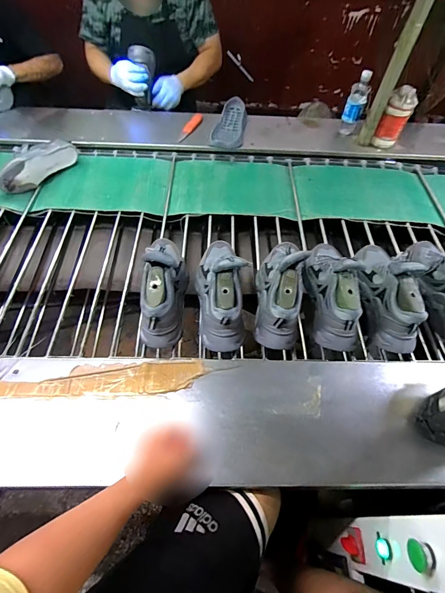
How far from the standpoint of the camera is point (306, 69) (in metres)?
2.16

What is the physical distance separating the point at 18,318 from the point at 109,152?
671mm

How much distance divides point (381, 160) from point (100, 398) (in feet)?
4.09

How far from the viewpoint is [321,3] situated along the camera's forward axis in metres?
1.90

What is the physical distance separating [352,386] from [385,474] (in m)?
0.17

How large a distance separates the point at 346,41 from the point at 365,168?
1455 millimetres

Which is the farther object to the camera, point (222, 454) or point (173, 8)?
point (173, 8)

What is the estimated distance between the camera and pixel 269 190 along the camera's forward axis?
1079 mm

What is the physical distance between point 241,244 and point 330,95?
162.9cm

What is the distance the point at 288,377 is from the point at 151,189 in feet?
2.44

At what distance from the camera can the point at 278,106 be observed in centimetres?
233.8

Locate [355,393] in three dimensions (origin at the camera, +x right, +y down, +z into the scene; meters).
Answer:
(0.275, 0.201, 0.670)

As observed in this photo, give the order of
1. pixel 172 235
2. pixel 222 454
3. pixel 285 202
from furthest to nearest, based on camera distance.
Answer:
pixel 172 235 > pixel 285 202 > pixel 222 454

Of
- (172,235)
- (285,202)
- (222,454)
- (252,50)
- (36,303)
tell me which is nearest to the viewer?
(222,454)

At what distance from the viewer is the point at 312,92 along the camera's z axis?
2.26 metres

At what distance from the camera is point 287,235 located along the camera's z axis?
144.2 centimetres

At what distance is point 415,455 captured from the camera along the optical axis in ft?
2.09

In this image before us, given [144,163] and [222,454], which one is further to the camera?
[144,163]

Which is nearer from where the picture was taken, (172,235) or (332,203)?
(332,203)

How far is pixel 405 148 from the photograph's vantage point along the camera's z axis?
3.957ft

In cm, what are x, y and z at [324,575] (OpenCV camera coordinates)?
(21.4, 58.5, 68.0)

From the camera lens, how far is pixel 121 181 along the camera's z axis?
3.518 feet

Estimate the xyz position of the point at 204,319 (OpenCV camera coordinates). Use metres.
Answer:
(-0.042, 0.053, 0.744)
